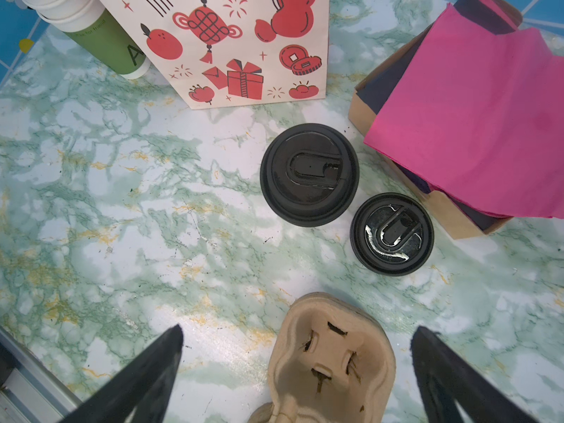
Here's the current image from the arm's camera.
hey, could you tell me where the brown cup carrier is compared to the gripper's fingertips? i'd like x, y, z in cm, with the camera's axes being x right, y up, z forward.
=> [3.8, -11.2, 14.9]
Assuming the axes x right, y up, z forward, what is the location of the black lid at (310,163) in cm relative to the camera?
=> [1.2, 3.2, 19.7]
